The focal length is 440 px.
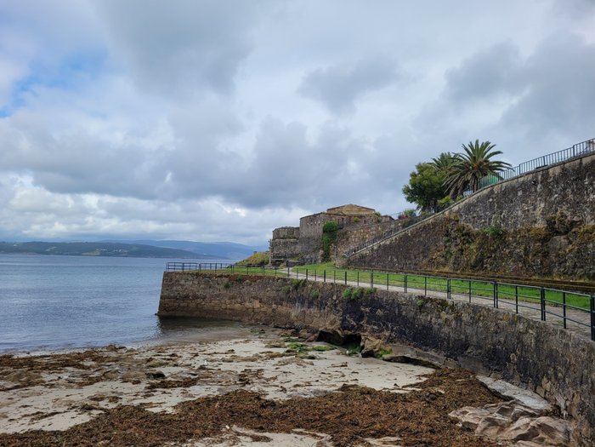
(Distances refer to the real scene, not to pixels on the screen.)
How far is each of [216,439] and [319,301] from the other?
16.2 m

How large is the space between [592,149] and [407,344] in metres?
11.6

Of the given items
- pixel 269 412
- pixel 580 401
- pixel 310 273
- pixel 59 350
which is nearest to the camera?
pixel 580 401

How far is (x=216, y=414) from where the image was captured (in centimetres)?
1030

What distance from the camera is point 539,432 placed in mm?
7914

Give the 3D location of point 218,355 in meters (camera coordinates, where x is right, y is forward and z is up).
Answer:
(-3.42, 18.83, -5.66)

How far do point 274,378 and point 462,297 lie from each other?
746 centimetres

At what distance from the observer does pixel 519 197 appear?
2228cm

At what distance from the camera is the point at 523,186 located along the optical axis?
22141mm

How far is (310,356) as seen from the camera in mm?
17812

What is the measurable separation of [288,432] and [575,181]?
16.6 meters

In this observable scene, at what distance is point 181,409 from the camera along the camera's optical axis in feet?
35.4

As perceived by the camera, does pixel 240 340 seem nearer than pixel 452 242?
Yes

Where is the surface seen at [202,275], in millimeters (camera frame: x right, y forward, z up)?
(-7369, 34062, -4031)

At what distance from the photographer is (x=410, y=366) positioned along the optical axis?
15.4m

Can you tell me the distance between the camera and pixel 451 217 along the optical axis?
27.8 meters

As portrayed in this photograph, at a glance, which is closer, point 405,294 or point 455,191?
point 405,294

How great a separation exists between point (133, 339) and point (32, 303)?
23.3 m

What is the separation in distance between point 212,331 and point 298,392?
51.2 feet

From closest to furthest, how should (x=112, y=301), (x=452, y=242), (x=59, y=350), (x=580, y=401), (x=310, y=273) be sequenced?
1. (x=580, y=401)
2. (x=59, y=350)
3. (x=452, y=242)
4. (x=310, y=273)
5. (x=112, y=301)

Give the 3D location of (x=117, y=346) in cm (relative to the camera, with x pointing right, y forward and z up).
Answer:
(-907, 2209, -622)

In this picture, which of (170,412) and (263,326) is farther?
(263,326)

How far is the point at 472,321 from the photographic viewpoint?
1354 cm
